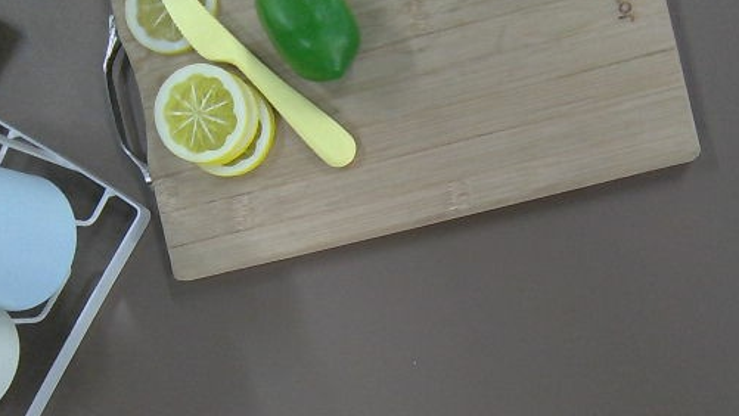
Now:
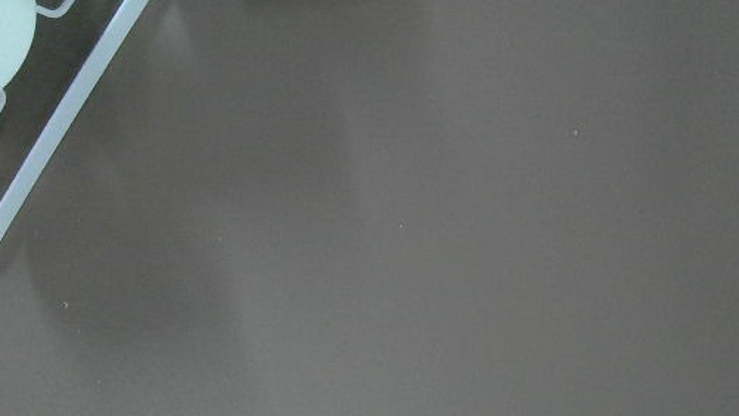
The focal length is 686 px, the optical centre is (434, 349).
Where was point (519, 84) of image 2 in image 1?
[371, 332]
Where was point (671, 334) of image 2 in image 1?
out of view
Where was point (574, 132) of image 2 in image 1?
[414, 361]
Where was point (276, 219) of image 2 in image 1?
out of view
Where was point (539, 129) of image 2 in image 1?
[389, 362]
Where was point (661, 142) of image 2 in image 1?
[478, 363]
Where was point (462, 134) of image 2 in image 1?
[335, 371]
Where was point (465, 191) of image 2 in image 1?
[341, 410]
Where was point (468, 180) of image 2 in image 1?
[343, 403]
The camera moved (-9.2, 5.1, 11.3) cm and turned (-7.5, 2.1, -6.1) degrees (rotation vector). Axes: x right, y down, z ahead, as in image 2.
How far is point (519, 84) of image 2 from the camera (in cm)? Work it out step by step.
Match in image 1: (371, 332)
Lens distortion: small
Corrected for the turn = (371, 332) rotated by (7.5, -2.1, 6.1) degrees = (352, 233)
Disparity in x = 352 - 519 = -167 px
Pixels from centre = 352 - 434 = -82 px
Depth = (focal length · move right - pixels from centre · move ahead) / disparity = (686 · (-9.2) - (-82) · 11.3) / (-167) = (-6311.2 - (-926.6)) / (-167) = -5384.6 / (-167) = 32.2 cm
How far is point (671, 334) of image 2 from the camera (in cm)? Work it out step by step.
Match in image 1: out of view, so can't triangulate
Depth ≈ 33.2 cm
